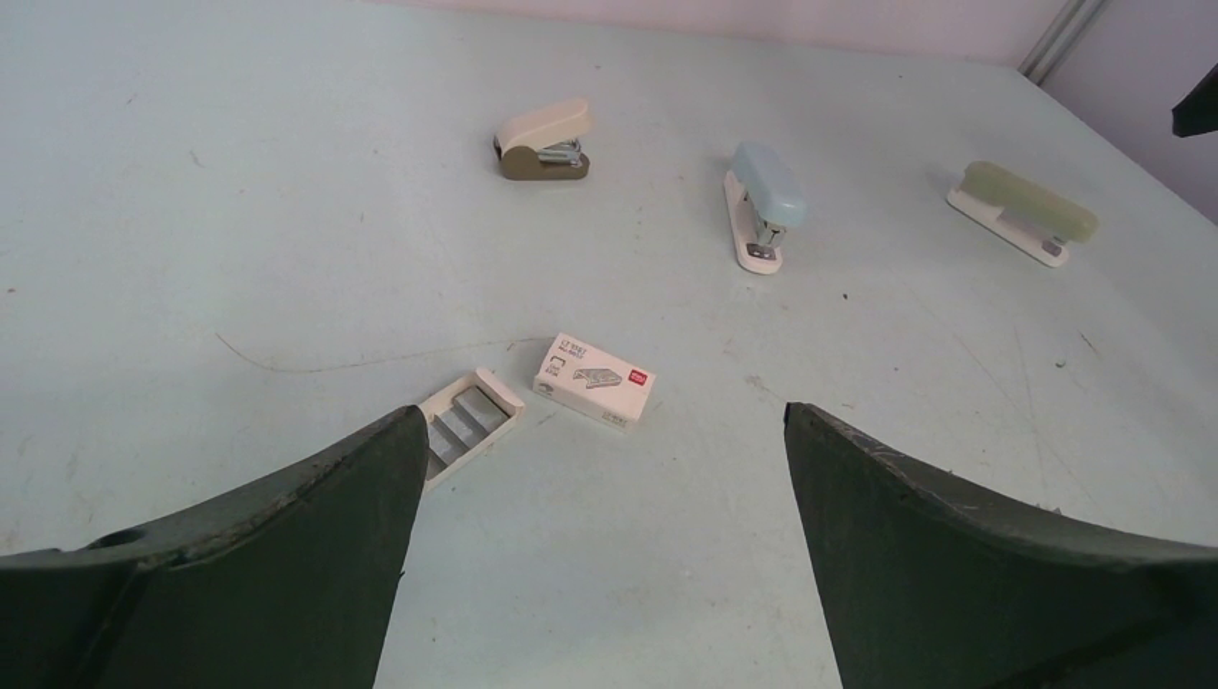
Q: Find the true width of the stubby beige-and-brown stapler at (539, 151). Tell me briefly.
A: About 5.5 cm, judging by the image.
